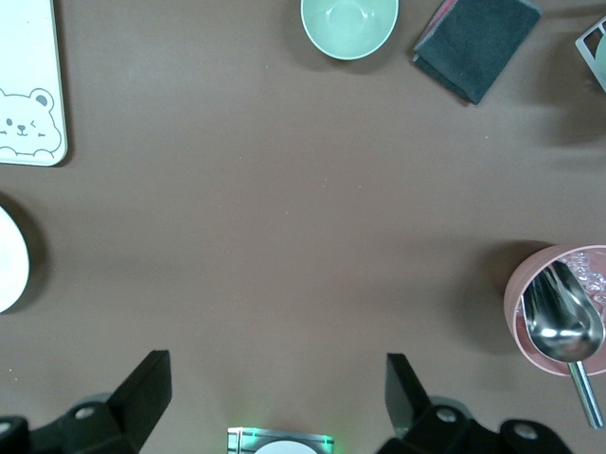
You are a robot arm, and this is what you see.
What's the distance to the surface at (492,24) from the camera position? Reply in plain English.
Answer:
Looks like 18.8 inches.
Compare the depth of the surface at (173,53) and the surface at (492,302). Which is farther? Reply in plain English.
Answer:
That would be the surface at (492,302).
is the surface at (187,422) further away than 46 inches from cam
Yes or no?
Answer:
no
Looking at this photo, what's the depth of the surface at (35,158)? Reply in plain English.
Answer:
The camera is 21.7 inches from the surface at (35,158).
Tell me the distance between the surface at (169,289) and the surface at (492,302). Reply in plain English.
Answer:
Looks like 20.8 inches.
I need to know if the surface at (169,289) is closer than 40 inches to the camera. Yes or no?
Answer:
yes
